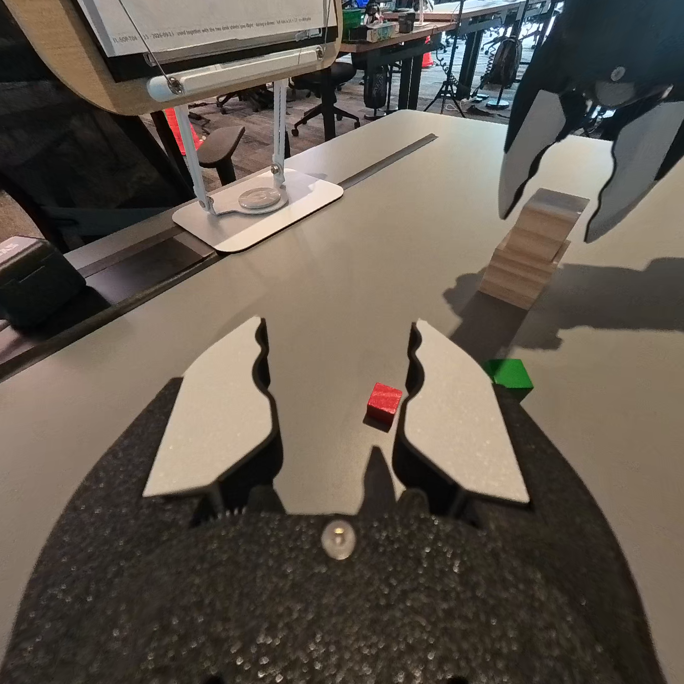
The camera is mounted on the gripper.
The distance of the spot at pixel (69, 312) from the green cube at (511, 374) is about 16.6 inches.
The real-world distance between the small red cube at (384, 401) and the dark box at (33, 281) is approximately 13.8 inches.
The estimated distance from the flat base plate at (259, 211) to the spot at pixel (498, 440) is 16.9 inches.
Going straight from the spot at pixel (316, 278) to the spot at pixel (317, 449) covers 7.5 inches.
